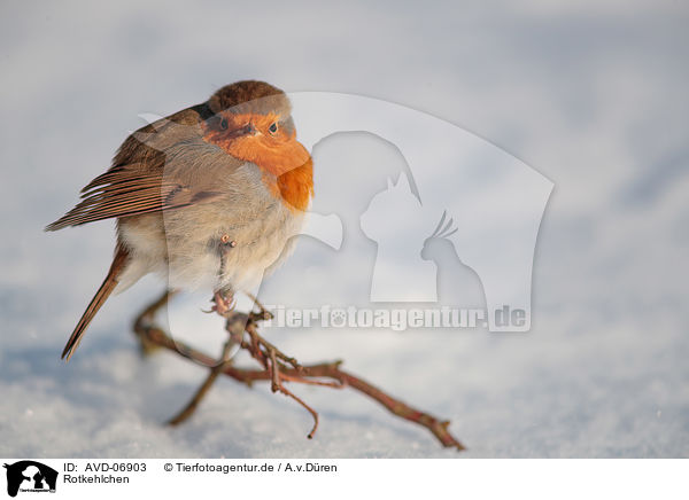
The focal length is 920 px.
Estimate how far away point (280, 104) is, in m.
0.357
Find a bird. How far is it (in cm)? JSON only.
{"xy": [201, 197], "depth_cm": 35.5}
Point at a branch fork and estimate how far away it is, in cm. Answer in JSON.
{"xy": [273, 367], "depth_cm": 35.4}
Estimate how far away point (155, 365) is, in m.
0.492
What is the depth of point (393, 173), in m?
0.430
